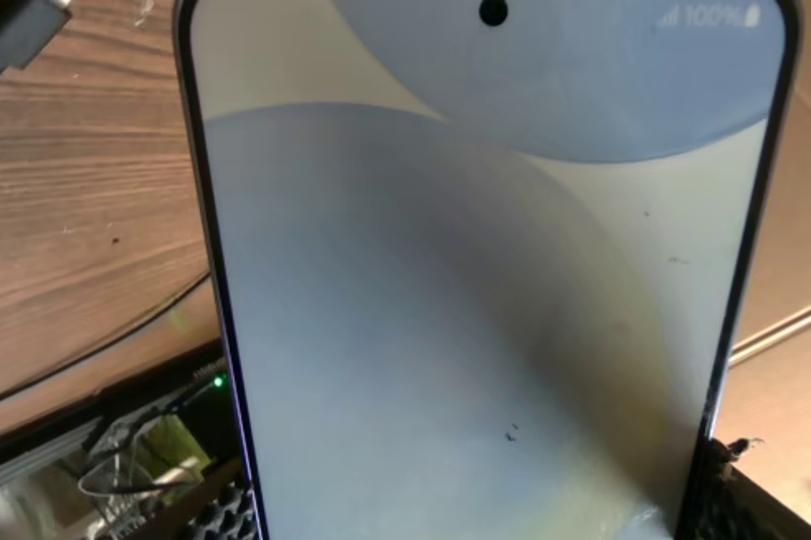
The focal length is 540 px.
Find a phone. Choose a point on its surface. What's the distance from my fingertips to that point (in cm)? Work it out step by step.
Where the fingertips would meet: at (446, 488), depth ~ 9.5 cm
Phone: at (481, 162), depth ~ 7.0 cm
Ahead = object depth - fingertip depth = 7.0 - 9.5 = -2.5 cm
Right of the fingertips ~ 0.5 cm
Down from the fingertips ~ -5.1 cm
Total distance = sqrt(ahead**2 + right**2 + down**2) = sqrt((-2.5)**2 + 0.5**2 + (-5.1)**2) = 5.7 cm
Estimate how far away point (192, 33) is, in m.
0.06
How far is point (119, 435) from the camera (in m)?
0.44
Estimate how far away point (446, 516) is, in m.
0.09
